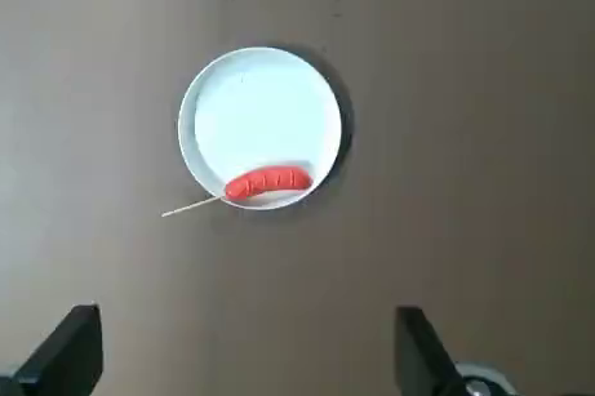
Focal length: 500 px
How much further along its pointing direction must the tool tip go to reach the level of the plate located at (261,101) (inches)? No need to be exact. Use a full sentence. The axial distance from the jaws to the plate located at (261,101) is 17 inches.
wrist cam: the plate located at (261,101) above or below the jaws' center line, how far
(Unit: inches) No need to be exact. Use a full sentence. The gripper's vertical error to the plate located at (261,101), expressed in its own frame, is 2 inches up.
